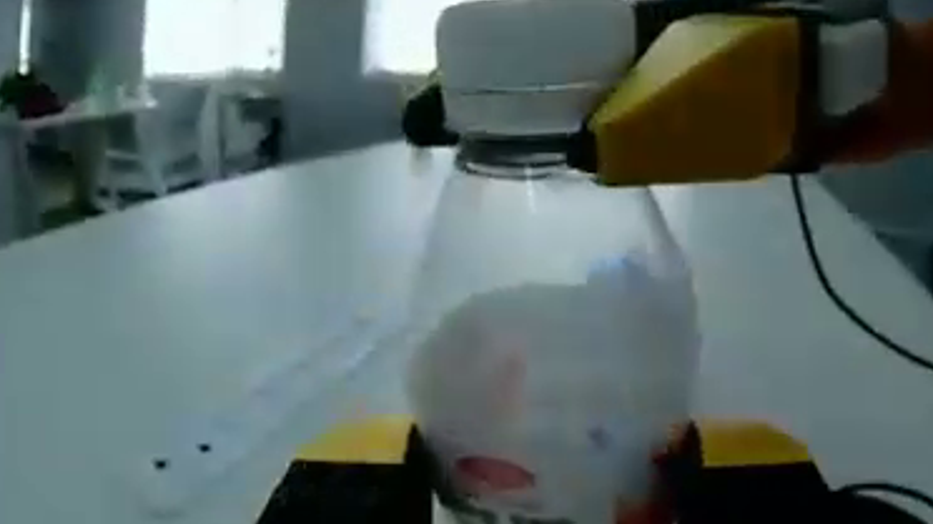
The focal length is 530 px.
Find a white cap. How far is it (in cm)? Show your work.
Pixel: (527, 66)
Endpoints: (440, 65), (630, 65)
Size in the image = 630 − 440 = 190 px
Actual size ≈ 2.7 cm
Distance = focal length × actual size ÷ size in the image = 530 × 2.7 ÷ 190 = 7.5 cm
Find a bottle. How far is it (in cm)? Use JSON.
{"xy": [555, 322], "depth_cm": 7.7}
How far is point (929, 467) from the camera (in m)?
0.253
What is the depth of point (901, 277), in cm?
61.2
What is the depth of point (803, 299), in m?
0.547
